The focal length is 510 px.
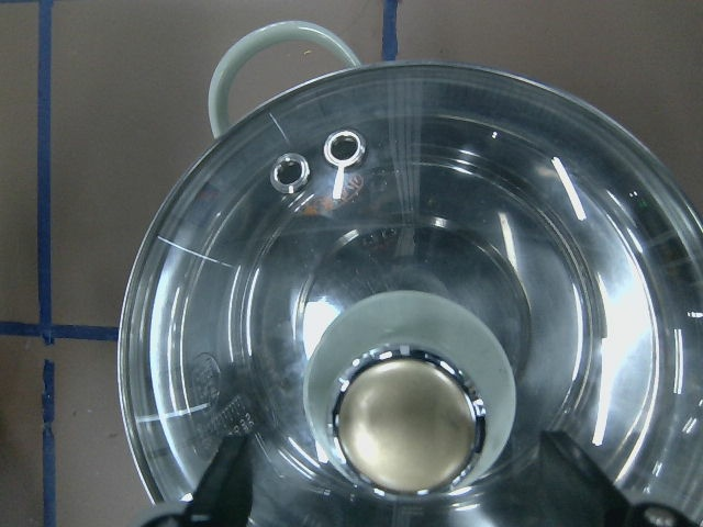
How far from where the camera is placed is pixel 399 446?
139mm

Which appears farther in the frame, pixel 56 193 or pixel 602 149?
pixel 56 193

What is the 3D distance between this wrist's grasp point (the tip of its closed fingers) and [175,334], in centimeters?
11.2

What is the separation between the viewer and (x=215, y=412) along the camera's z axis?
0.236 meters

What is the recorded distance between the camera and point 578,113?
19.2 centimetres

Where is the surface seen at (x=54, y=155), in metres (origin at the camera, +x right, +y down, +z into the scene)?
(-0.215, -0.074, 0.358)

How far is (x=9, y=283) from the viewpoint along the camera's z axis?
0.367 m

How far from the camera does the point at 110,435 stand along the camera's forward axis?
1.193 ft

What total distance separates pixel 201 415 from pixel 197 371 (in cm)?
2.0

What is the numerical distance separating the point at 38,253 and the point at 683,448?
40.1cm

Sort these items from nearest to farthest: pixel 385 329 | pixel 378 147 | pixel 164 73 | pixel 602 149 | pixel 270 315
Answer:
pixel 385 329
pixel 602 149
pixel 378 147
pixel 270 315
pixel 164 73

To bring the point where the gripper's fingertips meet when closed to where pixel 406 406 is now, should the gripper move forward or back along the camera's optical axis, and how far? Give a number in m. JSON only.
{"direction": "back", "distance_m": 0.021}

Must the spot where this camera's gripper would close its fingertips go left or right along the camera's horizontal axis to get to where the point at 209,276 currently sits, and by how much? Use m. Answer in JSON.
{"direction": "left", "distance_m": 0.078}

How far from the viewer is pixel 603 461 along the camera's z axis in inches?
8.73

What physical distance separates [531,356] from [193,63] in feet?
0.931

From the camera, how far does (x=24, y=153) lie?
1.183 ft

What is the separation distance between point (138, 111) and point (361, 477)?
0.303 metres

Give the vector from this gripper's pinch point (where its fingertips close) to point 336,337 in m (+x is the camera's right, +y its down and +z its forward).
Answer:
(-0.018, -0.035, 0.003)

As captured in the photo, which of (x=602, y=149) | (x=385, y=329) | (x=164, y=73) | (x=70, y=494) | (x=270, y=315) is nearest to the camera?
(x=385, y=329)

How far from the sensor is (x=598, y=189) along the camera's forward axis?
0.205m

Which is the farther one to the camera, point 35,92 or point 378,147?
point 35,92

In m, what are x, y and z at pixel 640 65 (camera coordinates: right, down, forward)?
(0.174, -0.120, 0.311)

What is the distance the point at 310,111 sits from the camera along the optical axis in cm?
20.8

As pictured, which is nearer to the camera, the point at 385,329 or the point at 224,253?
the point at 385,329

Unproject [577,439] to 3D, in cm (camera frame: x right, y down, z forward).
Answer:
(10.3, 8.5, 23.8)

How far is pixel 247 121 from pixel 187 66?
0.175 metres

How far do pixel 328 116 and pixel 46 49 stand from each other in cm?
26.7
